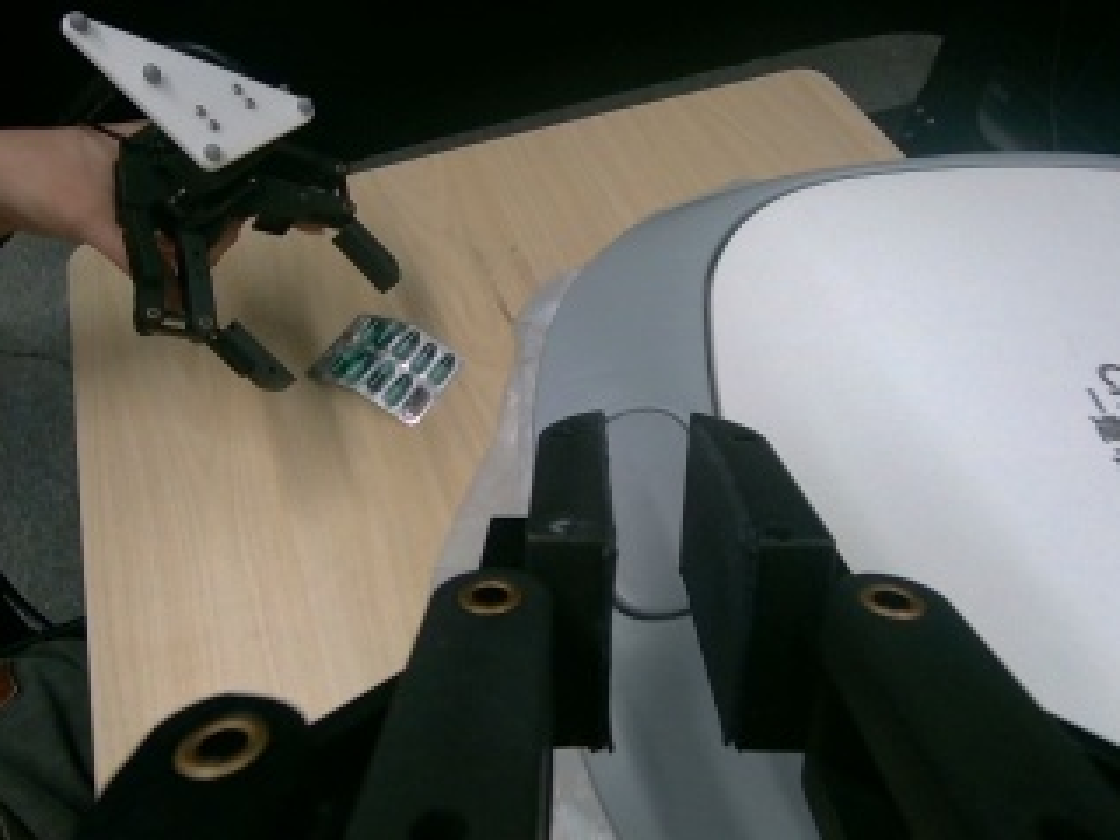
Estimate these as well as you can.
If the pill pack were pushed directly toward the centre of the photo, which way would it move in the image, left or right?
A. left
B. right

B

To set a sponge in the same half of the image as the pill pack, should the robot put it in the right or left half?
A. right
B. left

B

